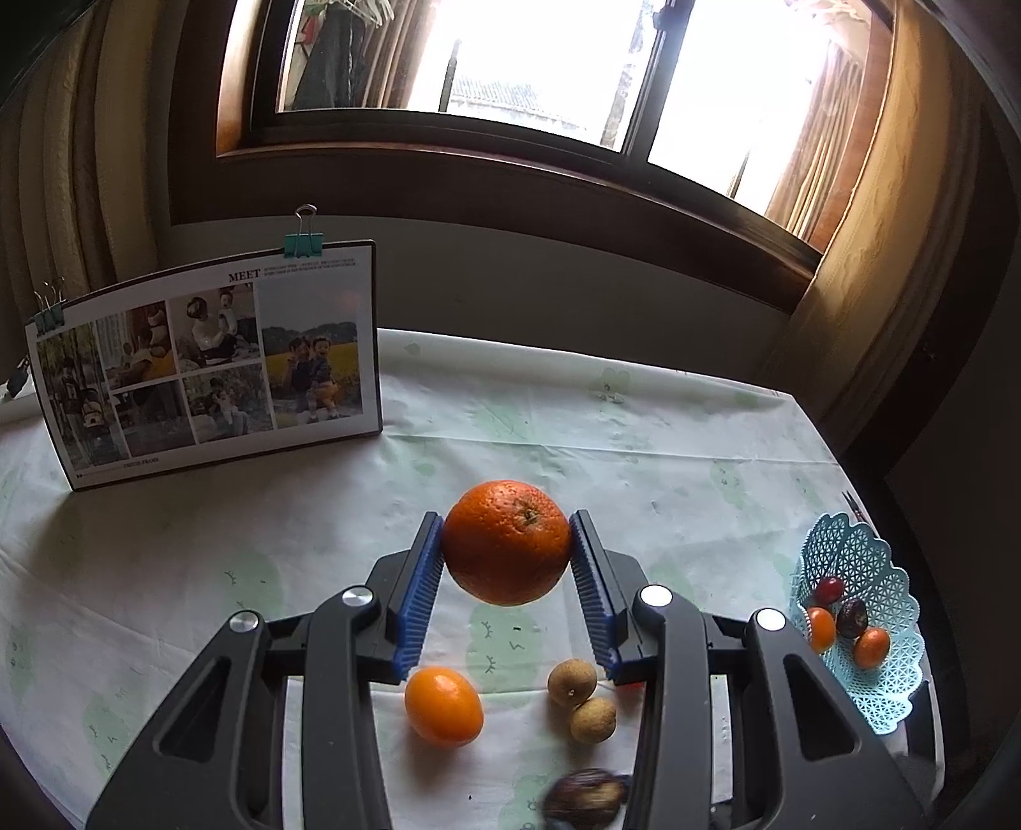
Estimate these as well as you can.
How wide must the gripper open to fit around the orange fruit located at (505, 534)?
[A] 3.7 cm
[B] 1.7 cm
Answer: [A] 3.7 cm
